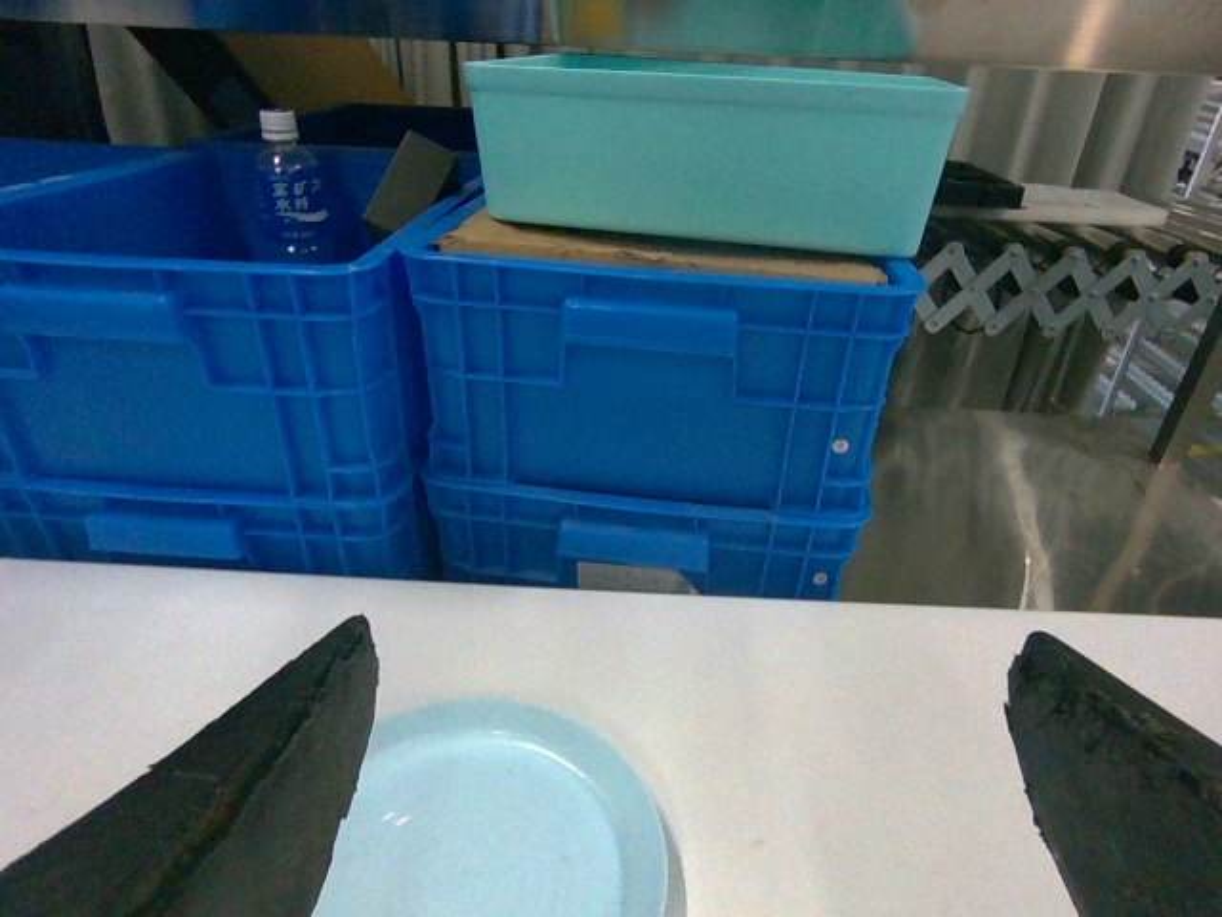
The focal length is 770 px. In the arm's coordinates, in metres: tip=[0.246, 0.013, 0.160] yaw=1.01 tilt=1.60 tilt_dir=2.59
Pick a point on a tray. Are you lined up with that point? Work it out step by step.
Tray: at (501, 824)
Going straight down, the gripper lands: below the image
Error right in the image ≈ -0.061 m
Error up in the image ≈ 0.155 m
Image right, in the arm's axes = (cos(yaw), sin(yaw)) = (cos(1.01), sin(1.01)) = (0.532, 0.847)
Image up, in the arm's axes = (-sin(yaw), cos(yaw)) = (-0.847, 0.532)
Move = error right × image right + error up × image up = -0.061 × (0.532, 0.847) + 0.155 × (-0.847, 0.532) = (-0.164, 0.031) m
New position = tip + move = (0.246, 0.013) + (-0.164, 0.031) = (0.082, 0.044) m
Distance to move = √((-0.164)² + 0.031²) = 0.167 m
Lined up (within 0.02 m)? 0.167 ≥ 0.02, so no
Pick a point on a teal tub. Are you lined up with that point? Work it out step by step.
Teal tub: at (711, 144)
Going straight down, the gripper lands: below the image
Error right in the image ≈ 0.038 m
Error up in the image ≈ 0.445 m
Image right, in the arm's axes = (cos(yaw), sin(yaw)) = (cos(1.01), sin(1.01)) = (0.532, 0.847)
Image up, in the arm's axes = (-sin(yaw), cos(yaw)) = (-0.847, 0.532)
Move = error right × image right + error up × image up = 0.038 × (0.532, 0.847) + 0.445 × (-0.847, 0.532) = (-0.357, 0.269) m
New position = tip + move = (0.246, 0.013) + (-0.357, 0.269) = (-0.111, 0.282) m
Distance to move = √((-0.357)² + 0.269²) = 0.447 m
Lined up (within 0.02 m)? 0.447 ≥ 0.02, so no
